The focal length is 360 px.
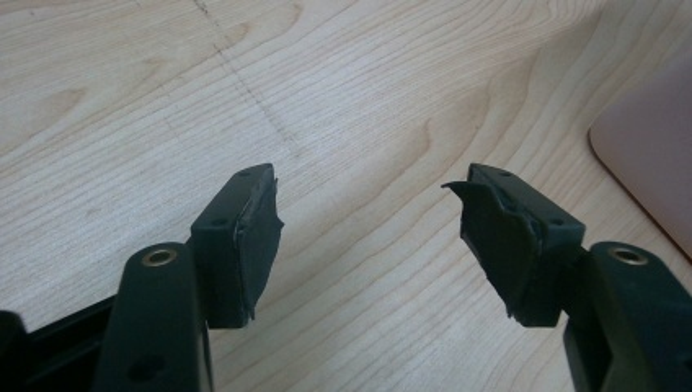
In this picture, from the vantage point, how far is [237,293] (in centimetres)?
7.9

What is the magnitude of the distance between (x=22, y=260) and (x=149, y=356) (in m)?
0.118

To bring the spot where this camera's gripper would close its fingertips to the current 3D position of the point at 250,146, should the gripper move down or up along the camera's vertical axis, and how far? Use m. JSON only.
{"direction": "up", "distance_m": 0.025}

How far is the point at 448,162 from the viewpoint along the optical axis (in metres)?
0.183

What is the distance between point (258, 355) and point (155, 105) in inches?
4.61

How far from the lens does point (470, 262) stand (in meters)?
0.167

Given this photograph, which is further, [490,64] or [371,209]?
[490,64]

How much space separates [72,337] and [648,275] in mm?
107

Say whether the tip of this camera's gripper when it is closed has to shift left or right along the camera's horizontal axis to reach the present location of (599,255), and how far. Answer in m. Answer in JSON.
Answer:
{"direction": "right", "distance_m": 0.040}

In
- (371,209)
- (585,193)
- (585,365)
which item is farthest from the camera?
(585,193)

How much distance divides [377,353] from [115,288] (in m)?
0.105

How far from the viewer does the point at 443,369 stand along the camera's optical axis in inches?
5.82

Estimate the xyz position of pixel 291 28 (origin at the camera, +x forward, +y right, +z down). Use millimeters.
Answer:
(191, -30, -91)

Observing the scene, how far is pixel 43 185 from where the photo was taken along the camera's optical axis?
0.138m

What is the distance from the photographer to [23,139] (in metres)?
0.142

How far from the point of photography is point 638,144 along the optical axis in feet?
0.601

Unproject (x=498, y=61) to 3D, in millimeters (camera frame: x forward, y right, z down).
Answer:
(217, 94, -83)

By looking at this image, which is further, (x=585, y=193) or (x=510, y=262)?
(x=585, y=193)

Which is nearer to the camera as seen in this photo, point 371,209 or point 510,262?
point 510,262

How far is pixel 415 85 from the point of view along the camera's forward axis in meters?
0.196

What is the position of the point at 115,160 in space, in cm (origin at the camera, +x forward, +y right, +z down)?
(14.7, -9.7, -1.5)

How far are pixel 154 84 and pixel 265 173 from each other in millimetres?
99

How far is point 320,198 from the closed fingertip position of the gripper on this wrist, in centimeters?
5.5

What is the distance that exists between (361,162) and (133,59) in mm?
117

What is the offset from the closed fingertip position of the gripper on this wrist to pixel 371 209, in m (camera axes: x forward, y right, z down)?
(0.054, 0.002, 0.004)

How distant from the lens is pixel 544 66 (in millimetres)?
225

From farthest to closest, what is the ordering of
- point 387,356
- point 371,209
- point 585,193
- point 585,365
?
point 585,193 > point 371,209 > point 387,356 > point 585,365
